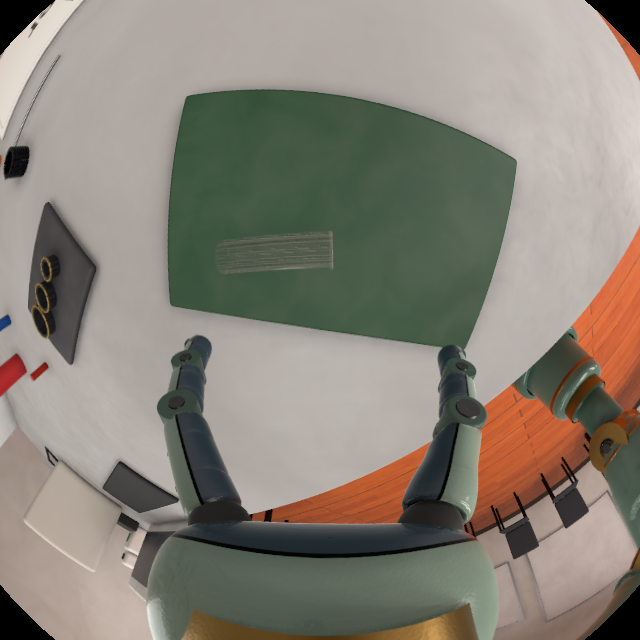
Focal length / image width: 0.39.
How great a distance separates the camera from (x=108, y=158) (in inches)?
6.15

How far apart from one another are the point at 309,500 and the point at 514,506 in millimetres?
3924

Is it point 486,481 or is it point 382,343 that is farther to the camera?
point 486,481

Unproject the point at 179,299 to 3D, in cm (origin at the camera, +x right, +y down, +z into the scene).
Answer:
(-13.1, -1.9, 20.8)

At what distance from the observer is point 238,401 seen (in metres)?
0.28

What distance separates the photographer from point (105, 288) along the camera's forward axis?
8.62 inches

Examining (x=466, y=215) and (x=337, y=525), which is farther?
(x=466, y=215)

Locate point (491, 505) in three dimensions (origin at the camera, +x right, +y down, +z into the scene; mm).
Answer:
(2455, 2656, 2275)

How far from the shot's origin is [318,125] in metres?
0.15

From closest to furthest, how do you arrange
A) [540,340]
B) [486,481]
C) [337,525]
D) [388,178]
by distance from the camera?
[337,525]
[388,178]
[540,340]
[486,481]

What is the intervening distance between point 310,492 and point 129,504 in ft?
2.57

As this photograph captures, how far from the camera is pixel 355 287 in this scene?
0.661 feet

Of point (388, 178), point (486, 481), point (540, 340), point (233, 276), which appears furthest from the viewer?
point (486, 481)

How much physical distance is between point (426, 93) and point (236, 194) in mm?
187

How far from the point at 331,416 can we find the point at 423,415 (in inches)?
4.67

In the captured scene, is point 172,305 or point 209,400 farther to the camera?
point 209,400

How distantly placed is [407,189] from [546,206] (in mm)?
176

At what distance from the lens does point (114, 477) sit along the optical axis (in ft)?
1.42

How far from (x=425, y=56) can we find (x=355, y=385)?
0.34m

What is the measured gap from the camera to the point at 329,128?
5.83 inches

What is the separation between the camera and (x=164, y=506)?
50.4 centimetres

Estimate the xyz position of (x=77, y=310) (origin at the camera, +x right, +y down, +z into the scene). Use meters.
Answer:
(-0.318, -0.012, 0.219)

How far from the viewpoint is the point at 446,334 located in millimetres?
218
